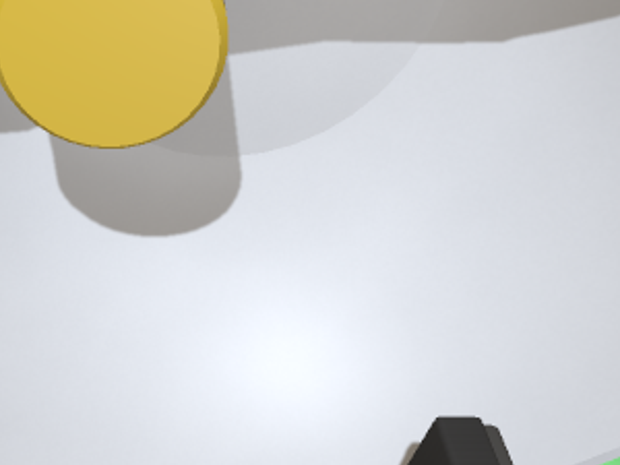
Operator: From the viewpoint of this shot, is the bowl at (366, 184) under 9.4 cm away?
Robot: nope
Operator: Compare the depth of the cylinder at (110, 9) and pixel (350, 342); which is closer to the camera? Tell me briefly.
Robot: Should be the cylinder at (110, 9).
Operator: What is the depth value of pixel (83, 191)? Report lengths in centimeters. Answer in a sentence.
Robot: That's 14.5 cm.
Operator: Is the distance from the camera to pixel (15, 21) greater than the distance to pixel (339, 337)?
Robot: nope
